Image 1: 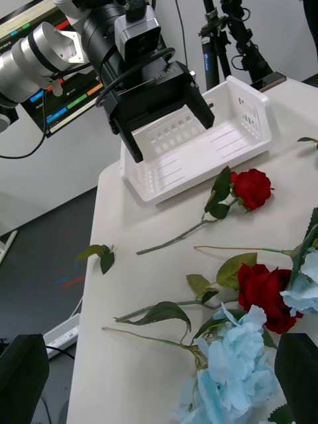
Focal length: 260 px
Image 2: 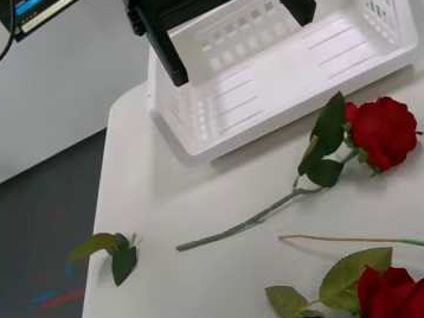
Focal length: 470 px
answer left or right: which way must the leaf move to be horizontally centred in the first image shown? Left.
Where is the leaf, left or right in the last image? Right.
